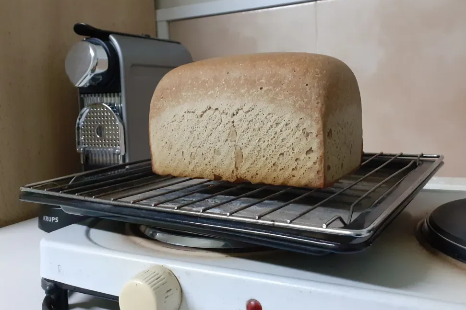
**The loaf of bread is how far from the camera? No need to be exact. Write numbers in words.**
fifty-eight centimetres

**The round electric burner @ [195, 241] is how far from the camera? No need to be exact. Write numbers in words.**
fifty-three centimetres

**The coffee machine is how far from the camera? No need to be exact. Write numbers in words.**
seventy-eight centimetres

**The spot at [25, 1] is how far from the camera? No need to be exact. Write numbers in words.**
eighty centimetres

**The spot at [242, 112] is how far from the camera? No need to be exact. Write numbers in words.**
fifty-nine centimetres

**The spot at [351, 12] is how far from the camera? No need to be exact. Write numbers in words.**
eighty-eight centimetres

